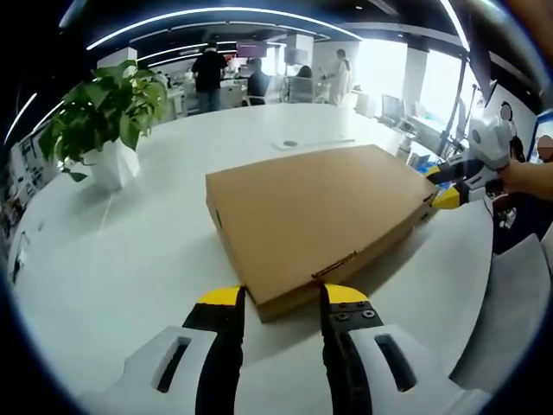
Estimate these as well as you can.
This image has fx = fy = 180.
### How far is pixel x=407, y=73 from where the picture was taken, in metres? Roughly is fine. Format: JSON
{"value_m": 2.9}

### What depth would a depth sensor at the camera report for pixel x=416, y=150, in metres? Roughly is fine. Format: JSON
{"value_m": 0.6}

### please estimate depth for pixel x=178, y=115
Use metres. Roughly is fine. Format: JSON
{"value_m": 2.4}

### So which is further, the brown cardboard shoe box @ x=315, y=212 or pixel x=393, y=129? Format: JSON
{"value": "pixel x=393, y=129"}

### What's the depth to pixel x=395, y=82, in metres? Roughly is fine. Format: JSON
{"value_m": 3.2}

